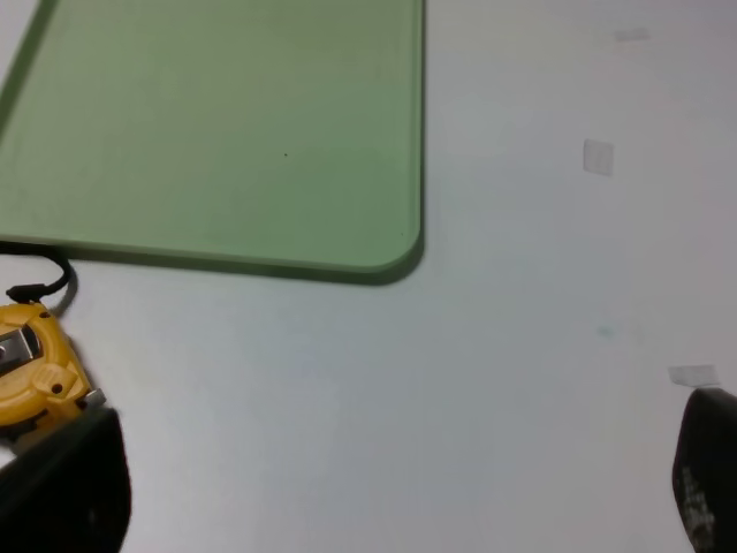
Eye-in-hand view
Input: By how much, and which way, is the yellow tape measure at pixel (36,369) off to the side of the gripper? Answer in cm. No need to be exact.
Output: Left 16 cm
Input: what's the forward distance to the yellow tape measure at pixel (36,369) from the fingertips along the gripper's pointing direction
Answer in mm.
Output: 194 mm
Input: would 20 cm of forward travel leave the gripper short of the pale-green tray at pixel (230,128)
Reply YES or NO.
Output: YES
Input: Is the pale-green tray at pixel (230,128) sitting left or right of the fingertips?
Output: Left
